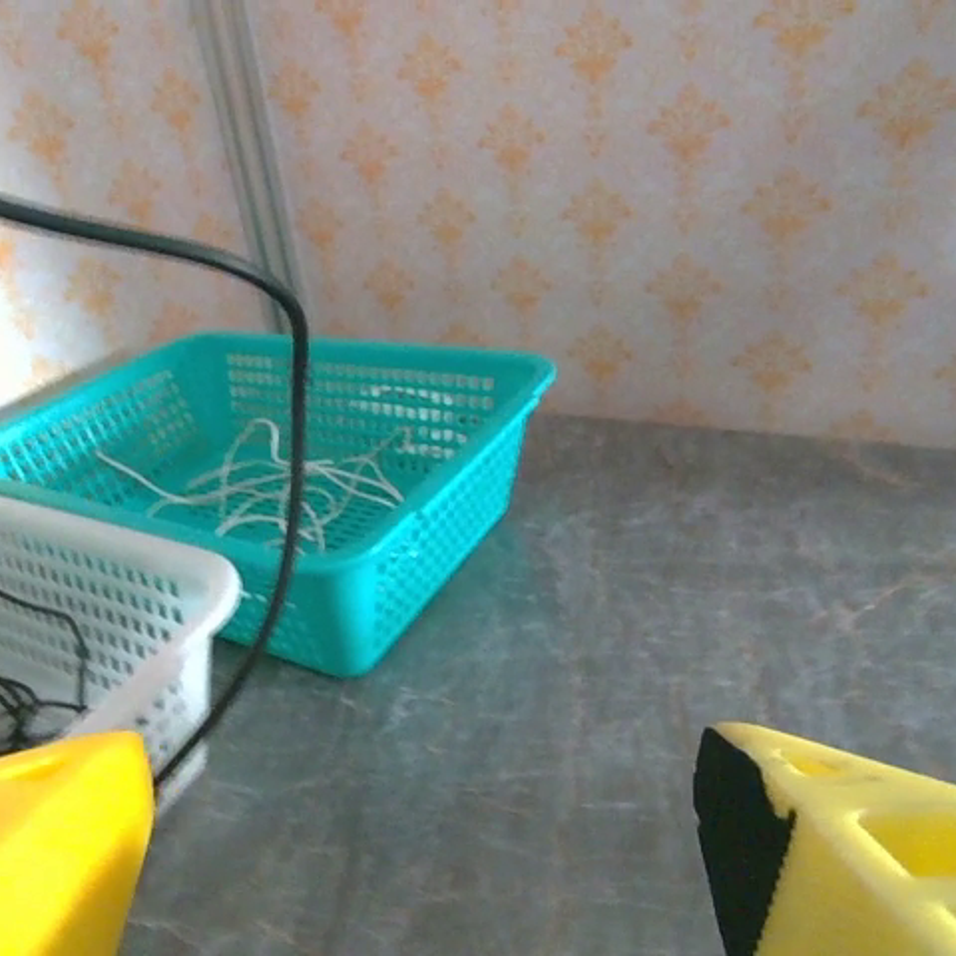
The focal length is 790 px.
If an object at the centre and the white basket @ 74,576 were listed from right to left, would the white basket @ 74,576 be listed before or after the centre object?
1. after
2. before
1.
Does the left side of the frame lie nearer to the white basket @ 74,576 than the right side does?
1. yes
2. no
1.
